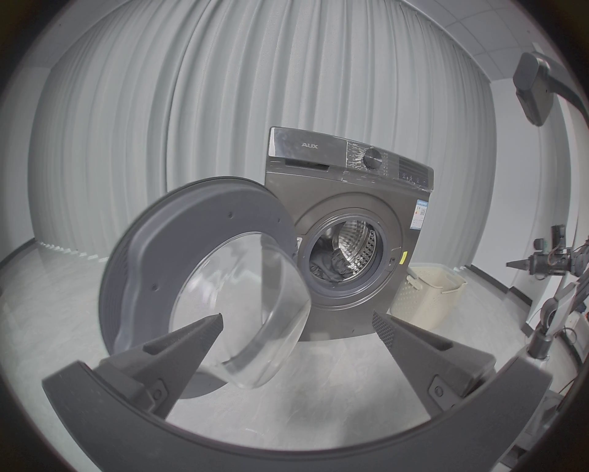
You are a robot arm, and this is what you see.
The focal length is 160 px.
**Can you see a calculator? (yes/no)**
No.

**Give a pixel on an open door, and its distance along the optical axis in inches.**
(x=203, y=276), 7.2 inches

